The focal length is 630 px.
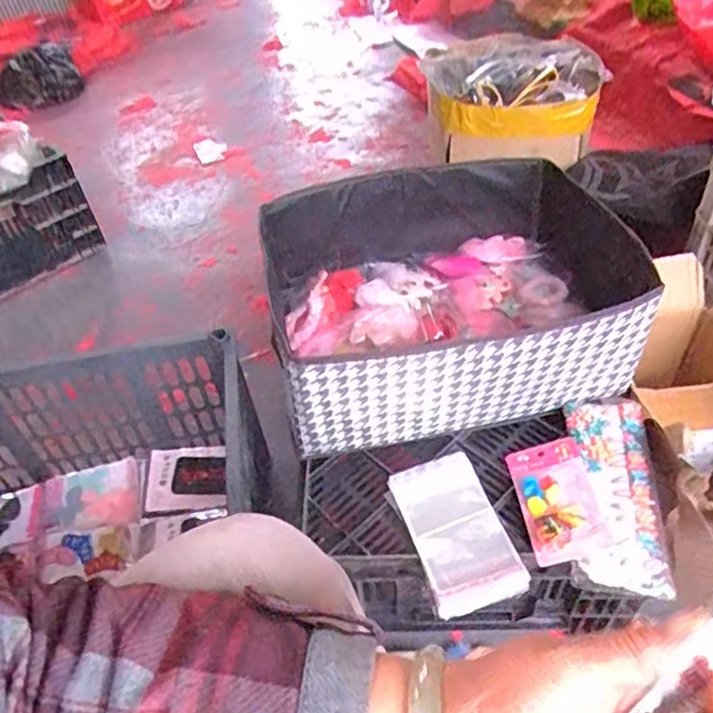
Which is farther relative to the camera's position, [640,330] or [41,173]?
[41,173]

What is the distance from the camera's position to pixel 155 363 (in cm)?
82.1

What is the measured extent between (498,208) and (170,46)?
1.688m

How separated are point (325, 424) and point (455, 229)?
0.383 m

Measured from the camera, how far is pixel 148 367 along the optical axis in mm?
824

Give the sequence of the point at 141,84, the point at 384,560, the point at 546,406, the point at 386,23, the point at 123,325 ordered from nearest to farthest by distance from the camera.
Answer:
the point at 384,560 → the point at 546,406 → the point at 123,325 → the point at 141,84 → the point at 386,23

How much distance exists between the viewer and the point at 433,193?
88.1 centimetres

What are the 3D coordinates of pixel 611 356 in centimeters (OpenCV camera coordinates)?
(28.2, -0.1, 69.7)

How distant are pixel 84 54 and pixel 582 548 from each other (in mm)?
2196

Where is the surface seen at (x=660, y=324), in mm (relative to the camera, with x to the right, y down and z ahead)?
(435, -45, 900)

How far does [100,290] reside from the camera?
4.526ft

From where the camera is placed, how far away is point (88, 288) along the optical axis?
1.389 m

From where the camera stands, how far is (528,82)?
1238 millimetres

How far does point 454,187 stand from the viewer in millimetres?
879

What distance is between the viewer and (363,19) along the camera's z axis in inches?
85.67

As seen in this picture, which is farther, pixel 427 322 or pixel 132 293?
pixel 132 293

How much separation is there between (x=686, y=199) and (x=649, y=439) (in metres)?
0.578

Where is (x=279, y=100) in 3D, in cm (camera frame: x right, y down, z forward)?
(-23.0, -76.0, 187.2)

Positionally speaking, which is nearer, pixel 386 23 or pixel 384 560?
pixel 384 560

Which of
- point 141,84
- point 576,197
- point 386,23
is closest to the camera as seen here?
point 576,197

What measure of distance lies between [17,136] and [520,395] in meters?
1.223

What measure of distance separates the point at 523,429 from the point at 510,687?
560mm

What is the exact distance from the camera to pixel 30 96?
2.049 m
